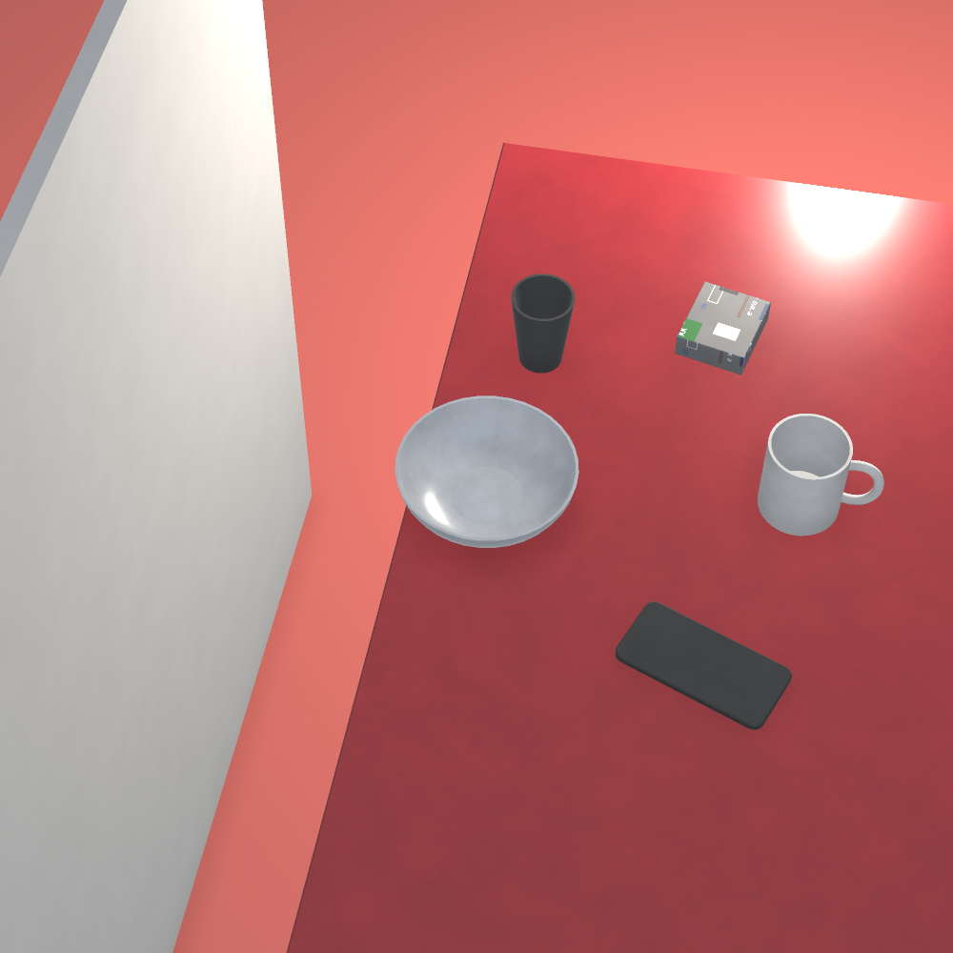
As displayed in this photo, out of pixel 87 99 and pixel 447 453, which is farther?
pixel 447 453

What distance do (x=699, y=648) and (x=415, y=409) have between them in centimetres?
124.8

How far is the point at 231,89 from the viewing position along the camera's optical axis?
2205 mm

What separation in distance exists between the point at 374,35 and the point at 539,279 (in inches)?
65.08

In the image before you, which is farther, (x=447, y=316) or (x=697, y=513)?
(x=447, y=316)

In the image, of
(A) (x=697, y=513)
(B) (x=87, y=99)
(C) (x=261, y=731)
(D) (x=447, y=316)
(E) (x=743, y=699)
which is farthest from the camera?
(D) (x=447, y=316)

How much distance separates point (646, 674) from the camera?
6.289 feet

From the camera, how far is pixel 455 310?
10.613 feet

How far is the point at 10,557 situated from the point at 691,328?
784 millimetres

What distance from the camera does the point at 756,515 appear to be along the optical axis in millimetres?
2036

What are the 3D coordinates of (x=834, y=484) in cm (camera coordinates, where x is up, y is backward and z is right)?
(-0.8, -196.4, 34.6)

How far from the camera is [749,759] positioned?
1.87 meters

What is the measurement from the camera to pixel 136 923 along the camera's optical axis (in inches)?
93.01

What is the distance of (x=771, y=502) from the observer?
6.575 feet

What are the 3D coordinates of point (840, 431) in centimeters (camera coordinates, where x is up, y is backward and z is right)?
(4.4, -198.7, 35.6)

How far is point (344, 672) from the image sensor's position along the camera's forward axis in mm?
2822

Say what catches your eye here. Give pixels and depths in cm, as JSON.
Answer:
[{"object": "mug", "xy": [812, 457], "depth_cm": 204.4}, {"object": "bowl", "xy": [486, 471], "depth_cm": 206.3}]

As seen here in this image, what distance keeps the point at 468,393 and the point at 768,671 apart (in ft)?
1.47
